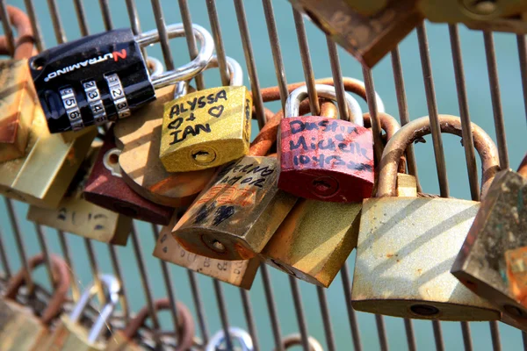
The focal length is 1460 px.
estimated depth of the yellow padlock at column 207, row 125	58.2 cm
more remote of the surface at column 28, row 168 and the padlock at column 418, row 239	the surface at column 28, row 168
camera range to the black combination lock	60.3 cm
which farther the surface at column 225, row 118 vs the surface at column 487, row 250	the surface at column 225, row 118
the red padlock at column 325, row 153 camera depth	54.0 cm
